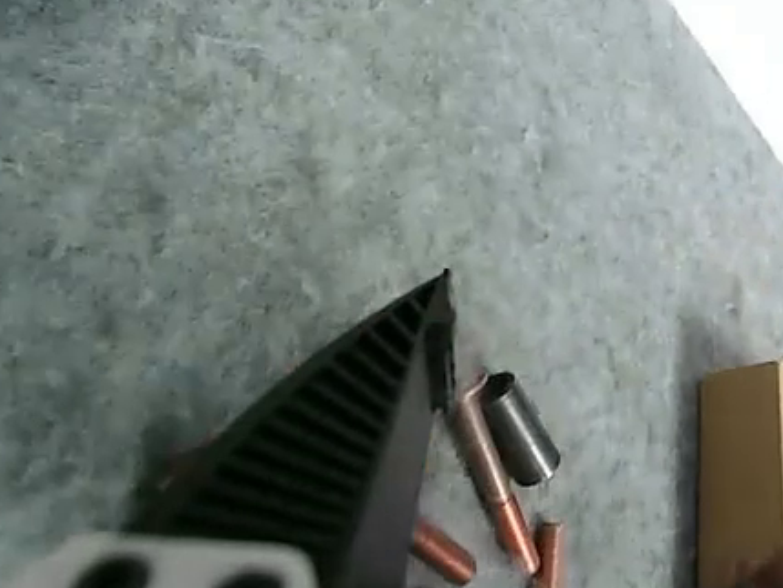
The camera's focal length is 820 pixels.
- est. length of the loose sleeve at [519, 428]: 3.7cm
- object width the loose sleeve at [519, 428]: 1.7cm
